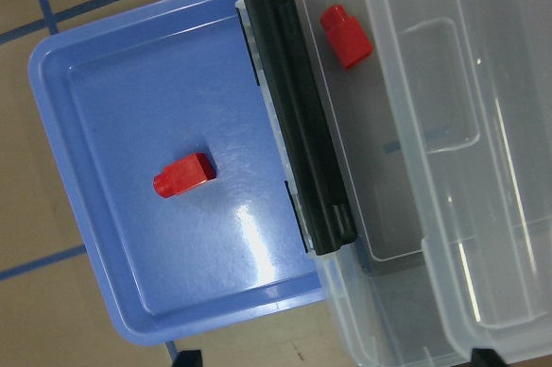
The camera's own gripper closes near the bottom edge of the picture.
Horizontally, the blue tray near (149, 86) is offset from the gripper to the left.
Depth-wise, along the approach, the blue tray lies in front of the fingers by 32.0 cm.
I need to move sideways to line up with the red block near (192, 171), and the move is 12.8 cm to the left.
